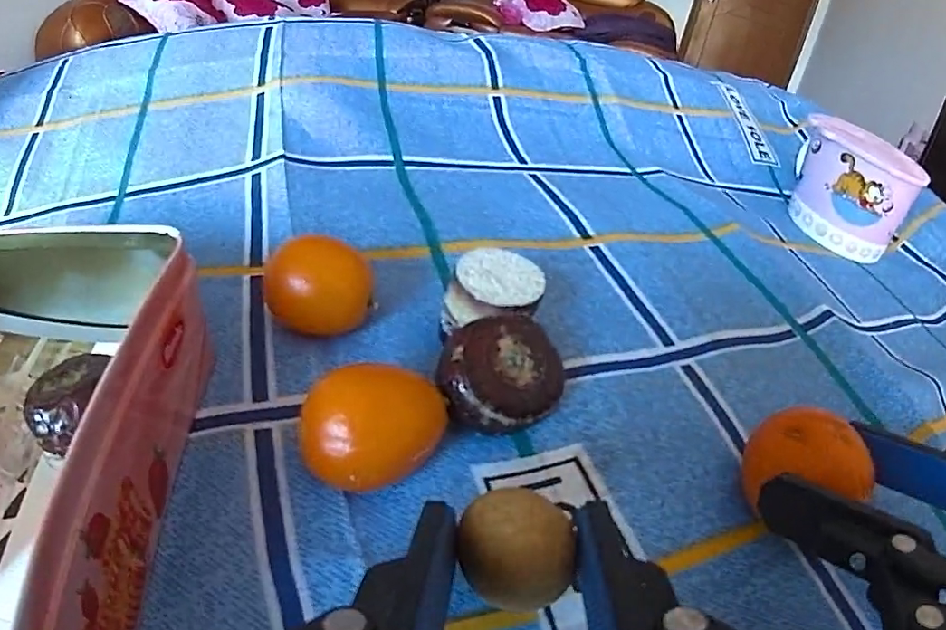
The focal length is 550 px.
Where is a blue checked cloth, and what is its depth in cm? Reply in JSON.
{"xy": [441, 140], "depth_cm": 30.4}
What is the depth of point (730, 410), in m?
0.199
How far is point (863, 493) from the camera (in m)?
0.147
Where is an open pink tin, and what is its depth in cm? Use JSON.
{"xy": [106, 466], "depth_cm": 9.6}
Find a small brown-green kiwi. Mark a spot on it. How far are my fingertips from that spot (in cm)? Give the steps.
Where the fingertips would meet: at (513, 522), depth ≈ 13.1 cm
Small brown-green kiwi: at (518, 561), depth ≈ 10.8 cm
Ahead = object depth - fingertip depth = 10.8 - 13.1 = -2.3 cm
Right of the fingertips ≈ 0.1 cm
Down from the fingertips ≈ 0.2 cm
Total distance = √(ahead² + right² + down²) = √((-2.3)² + 0.1² + 0.2²) = 2.3 cm
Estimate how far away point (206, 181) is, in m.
0.238
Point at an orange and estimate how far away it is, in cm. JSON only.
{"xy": [803, 448], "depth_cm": 15.3}
